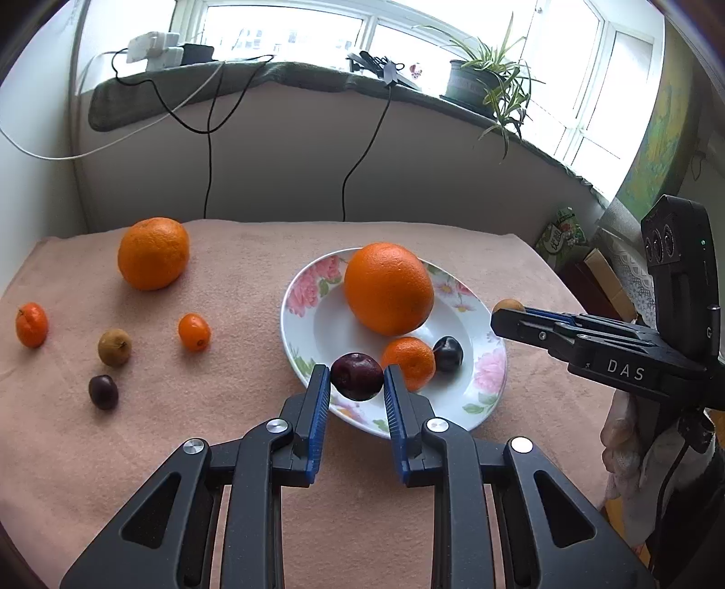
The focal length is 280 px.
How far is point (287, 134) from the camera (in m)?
0.353
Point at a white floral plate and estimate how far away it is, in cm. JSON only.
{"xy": [318, 324], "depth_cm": 20.1}
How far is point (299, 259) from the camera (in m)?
0.271
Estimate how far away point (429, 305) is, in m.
0.198
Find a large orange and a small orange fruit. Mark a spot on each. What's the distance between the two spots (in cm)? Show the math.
Large orange: at (389, 287), depth ≈ 18.6 cm
Small orange fruit: at (411, 354), depth ≈ 17.4 cm
Difference in the image plane ≈ 4.6 cm
Depth difference = 18.6 − 17.4 = 1.2 cm
Straight-line distance = √(difference in the image plane² + depth difference²) = √(4.6² + 1.2²) = 4.8 cm
